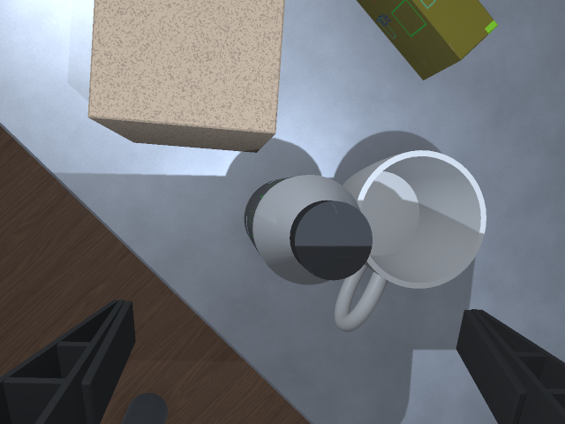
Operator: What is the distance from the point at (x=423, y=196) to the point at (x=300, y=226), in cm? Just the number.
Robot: 18.4
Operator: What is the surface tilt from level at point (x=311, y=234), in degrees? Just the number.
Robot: 0
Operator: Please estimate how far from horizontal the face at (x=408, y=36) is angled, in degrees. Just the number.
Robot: 90
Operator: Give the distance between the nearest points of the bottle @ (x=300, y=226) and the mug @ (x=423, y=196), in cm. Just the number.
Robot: 0.5
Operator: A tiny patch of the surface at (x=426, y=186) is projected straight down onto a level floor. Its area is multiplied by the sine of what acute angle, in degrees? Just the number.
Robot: 6
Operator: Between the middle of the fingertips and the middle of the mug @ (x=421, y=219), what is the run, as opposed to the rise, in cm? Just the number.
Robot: 9.4
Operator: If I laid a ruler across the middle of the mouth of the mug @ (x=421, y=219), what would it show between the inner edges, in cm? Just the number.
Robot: 7.2
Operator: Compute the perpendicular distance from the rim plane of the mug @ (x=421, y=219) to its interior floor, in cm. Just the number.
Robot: 7.2
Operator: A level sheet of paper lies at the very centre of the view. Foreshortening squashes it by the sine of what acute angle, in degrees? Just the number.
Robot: 82
